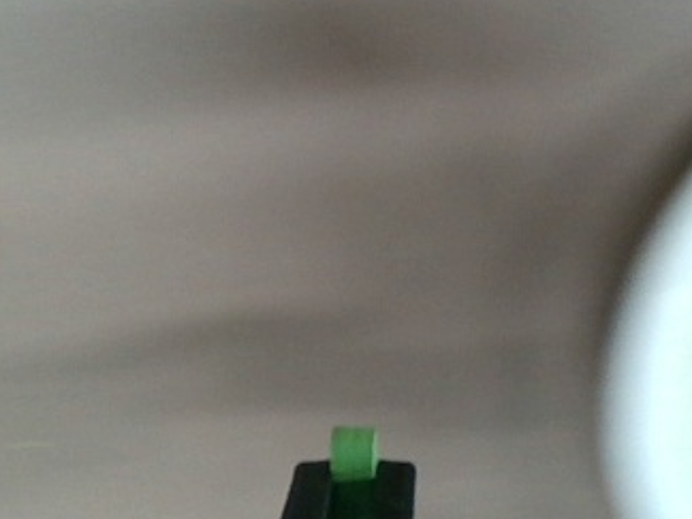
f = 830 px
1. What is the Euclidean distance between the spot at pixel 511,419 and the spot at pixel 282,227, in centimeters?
They're about 8.3 cm apart.
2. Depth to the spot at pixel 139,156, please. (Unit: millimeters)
The camera is 205 mm from the spot at pixel 139,156.
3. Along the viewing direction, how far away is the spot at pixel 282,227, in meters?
I'd estimate 0.210 m.
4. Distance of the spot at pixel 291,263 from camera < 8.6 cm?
no
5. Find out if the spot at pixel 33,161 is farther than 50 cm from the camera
no
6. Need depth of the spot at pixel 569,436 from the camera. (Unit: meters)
About 0.229 m from the camera.
